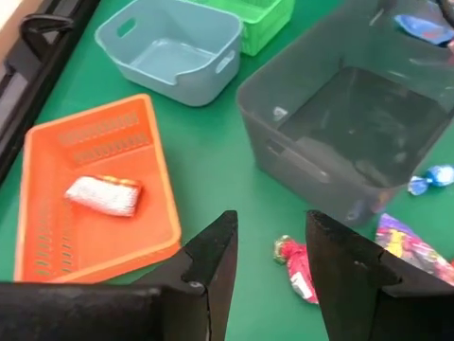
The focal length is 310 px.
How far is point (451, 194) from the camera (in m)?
0.26
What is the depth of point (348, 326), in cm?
7.2
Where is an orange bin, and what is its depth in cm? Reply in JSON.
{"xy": [131, 242], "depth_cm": 26.6}
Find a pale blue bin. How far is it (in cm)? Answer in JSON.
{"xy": [172, 47], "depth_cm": 40.2}
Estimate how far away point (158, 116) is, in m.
0.34
